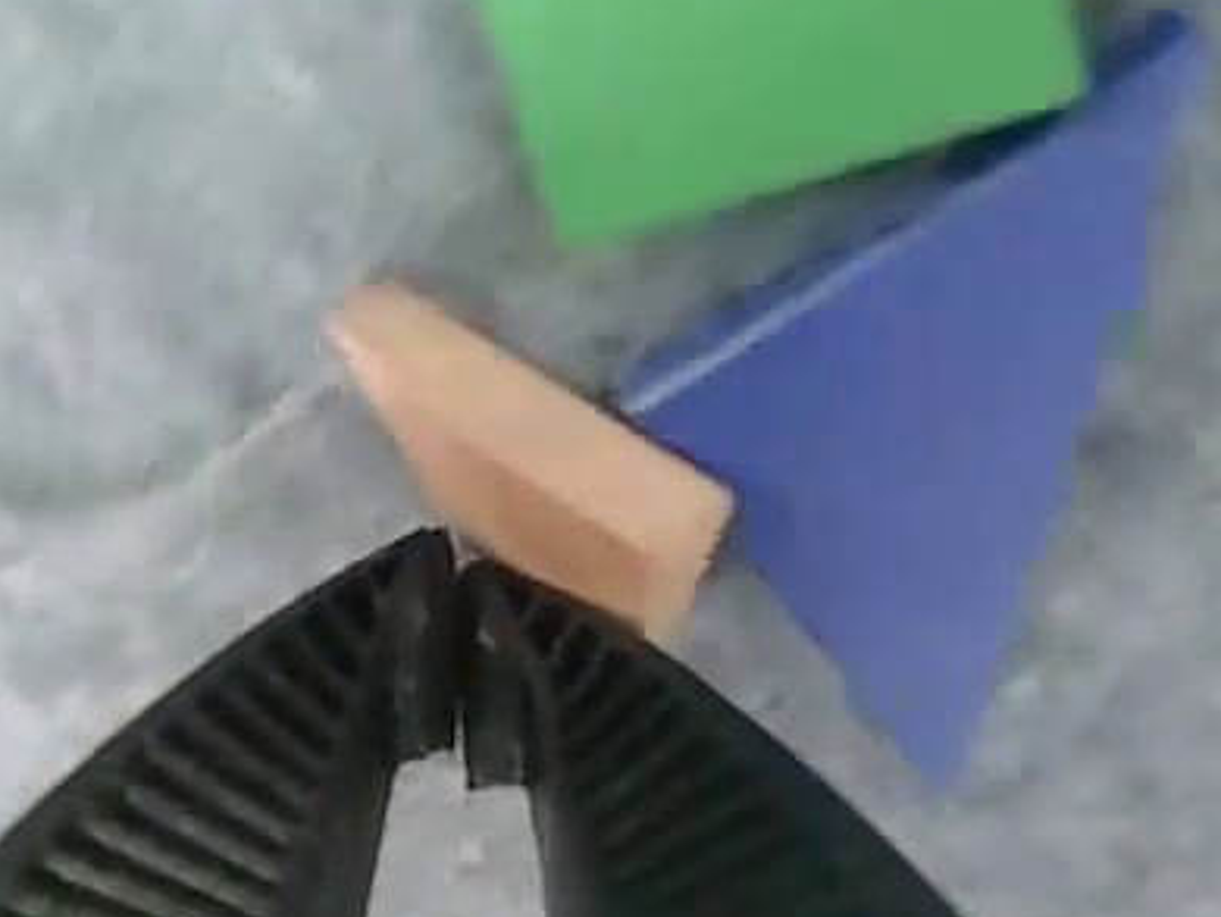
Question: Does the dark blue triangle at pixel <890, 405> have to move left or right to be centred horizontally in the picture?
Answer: left

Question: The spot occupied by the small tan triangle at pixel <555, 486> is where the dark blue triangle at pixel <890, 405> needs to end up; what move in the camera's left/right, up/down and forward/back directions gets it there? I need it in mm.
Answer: 26 to the left / 7 down / 3 forward

